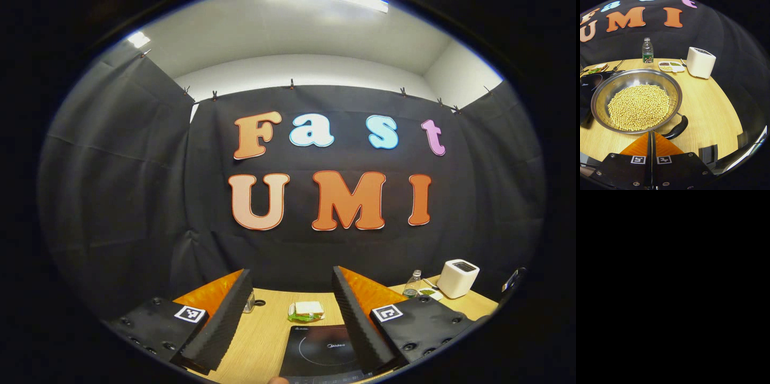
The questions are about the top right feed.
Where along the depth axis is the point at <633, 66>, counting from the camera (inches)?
Approx. 19.5in

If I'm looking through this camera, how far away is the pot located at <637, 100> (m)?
Approx. 0.263m

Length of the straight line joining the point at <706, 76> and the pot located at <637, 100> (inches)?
Approx. 15.4in

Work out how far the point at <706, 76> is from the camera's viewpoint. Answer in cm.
Approx. 45.3cm

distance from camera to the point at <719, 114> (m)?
Approx. 0.295m

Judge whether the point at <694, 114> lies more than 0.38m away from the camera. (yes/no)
No

